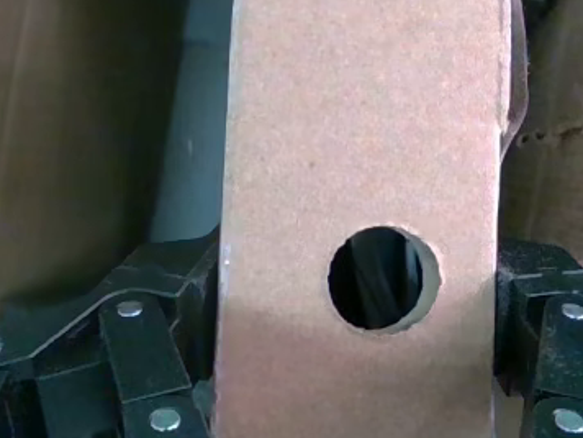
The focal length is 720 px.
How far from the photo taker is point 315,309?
0.129 metres

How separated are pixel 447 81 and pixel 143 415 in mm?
78

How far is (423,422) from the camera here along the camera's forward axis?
0.424ft

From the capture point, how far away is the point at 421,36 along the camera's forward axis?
5.08 inches

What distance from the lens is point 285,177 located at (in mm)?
128

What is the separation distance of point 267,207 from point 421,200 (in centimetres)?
2.8

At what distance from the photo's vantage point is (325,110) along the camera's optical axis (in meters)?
0.128

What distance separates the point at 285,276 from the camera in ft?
0.421

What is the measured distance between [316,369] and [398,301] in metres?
0.021

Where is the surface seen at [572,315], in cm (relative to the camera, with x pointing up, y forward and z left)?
(-1.6, 11.4, -4.5)

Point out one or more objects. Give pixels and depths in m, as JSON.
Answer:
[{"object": "box", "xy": [366, 176], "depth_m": 0.129}]

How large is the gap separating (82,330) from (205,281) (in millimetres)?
23

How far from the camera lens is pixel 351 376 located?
5.07 inches

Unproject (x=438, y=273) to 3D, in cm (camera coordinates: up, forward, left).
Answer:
(-1.0, 13.0, -2.7)

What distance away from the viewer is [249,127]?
0.128 m
